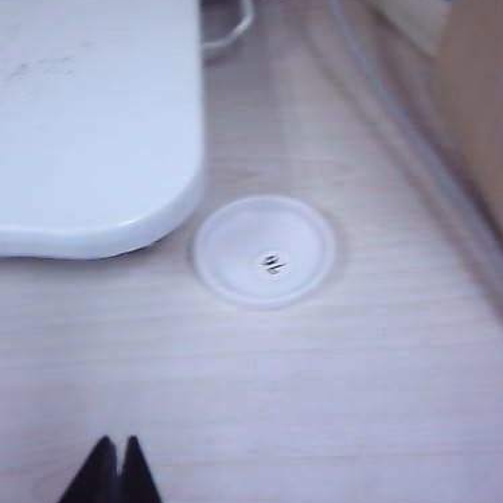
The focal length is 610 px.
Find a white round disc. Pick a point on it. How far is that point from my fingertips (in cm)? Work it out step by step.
Where the fingertips would meet: at (122, 444), depth ≈ 9.6 cm
White round disc: at (262, 253), depth ≈ 30.4 cm
Ahead = object depth − fingertip depth = 30.4 − 9.6 = 20.8 cm
Right of the fingertips ≈ 5.0 cm
Down from the fingertips ≈ -1.4 cm
Total distance = √(ahead² + right² + down²) = √(20.8² + 5.0² + (-1.4)²) = 21.4 cm
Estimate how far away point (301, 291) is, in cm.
28.7
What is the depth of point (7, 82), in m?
0.333
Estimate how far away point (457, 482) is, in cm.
22.5
